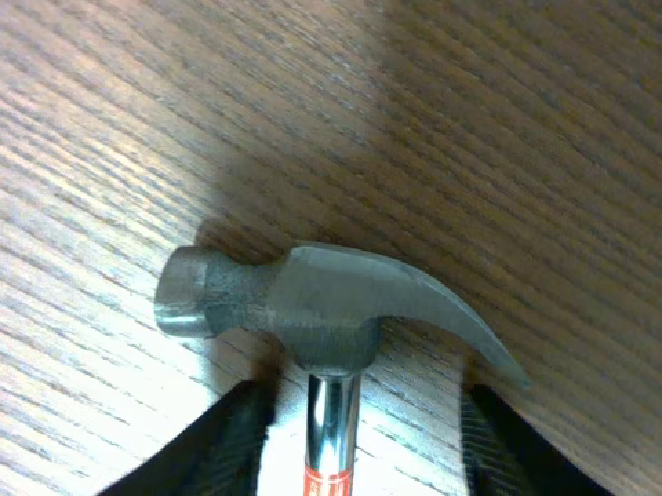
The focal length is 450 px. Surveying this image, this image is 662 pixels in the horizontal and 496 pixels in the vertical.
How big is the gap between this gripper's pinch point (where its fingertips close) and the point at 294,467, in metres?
0.023

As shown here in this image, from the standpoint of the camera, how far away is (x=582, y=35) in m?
0.079

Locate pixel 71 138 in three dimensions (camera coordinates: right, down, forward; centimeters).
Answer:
(-5.0, -2.1, 9.1)

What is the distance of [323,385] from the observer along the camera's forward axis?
8.4 centimetres

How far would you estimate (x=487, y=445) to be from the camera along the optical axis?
0.242 feet

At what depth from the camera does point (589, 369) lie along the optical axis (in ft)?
0.300

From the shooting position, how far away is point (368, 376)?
0.096 metres

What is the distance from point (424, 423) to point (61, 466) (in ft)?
0.274

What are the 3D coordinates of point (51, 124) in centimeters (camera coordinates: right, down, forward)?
(-5.4, -2.4, 9.1)

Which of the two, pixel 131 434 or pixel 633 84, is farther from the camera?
pixel 131 434

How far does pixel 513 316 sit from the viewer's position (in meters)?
0.090

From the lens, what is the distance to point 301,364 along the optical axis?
0.263 ft

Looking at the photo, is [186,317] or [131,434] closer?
[186,317]

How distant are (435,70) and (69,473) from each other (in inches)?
4.69

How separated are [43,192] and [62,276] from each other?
1.7 centimetres

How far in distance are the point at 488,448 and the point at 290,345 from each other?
0.038m

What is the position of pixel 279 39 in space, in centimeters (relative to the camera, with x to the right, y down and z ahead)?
(-0.9, -3.9, 8.4)

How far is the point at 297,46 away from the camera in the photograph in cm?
8.4

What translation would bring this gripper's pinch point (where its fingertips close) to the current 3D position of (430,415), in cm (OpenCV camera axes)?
(1.5, 0.3, 0.2)

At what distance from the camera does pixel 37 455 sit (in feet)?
0.350

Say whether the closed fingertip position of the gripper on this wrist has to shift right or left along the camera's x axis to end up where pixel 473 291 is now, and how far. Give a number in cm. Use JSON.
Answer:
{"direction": "right", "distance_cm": 2.3}

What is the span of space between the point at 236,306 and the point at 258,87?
0.135 feet

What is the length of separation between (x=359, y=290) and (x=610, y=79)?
0.061 metres
